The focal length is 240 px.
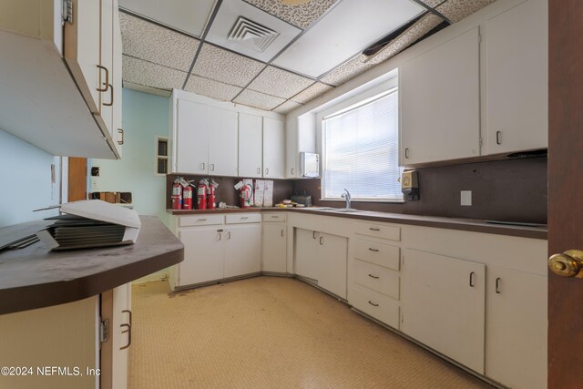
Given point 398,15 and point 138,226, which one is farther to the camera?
point 398,15

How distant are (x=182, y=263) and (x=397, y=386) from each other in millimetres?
2251

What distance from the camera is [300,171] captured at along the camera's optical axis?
3.37 m

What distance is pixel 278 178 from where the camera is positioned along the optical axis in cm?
366

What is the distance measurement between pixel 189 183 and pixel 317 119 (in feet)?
6.59

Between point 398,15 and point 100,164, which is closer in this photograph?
point 398,15

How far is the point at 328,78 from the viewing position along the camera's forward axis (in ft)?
8.72

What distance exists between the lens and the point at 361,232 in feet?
6.97

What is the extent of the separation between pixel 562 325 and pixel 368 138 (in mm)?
2358

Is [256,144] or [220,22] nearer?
[220,22]

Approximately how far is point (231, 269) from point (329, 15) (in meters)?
2.74

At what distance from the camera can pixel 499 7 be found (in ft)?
4.93

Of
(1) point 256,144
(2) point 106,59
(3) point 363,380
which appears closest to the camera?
(2) point 106,59

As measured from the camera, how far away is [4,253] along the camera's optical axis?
61 cm

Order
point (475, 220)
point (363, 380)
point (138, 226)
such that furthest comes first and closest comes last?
point (475, 220) → point (363, 380) → point (138, 226)

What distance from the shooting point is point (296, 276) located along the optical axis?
3.14 m

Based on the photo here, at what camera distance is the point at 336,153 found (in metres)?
3.24

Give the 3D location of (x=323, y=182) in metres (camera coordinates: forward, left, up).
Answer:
(3.44, -0.46, 0.17)

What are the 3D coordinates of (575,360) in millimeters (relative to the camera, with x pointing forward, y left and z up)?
(590, -696, -407)

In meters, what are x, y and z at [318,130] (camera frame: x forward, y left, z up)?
(3.54, -0.40, 0.94)

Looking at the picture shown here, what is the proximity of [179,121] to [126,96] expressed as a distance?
27.5 inches

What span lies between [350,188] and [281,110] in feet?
5.20

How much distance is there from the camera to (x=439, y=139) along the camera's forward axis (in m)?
1.82
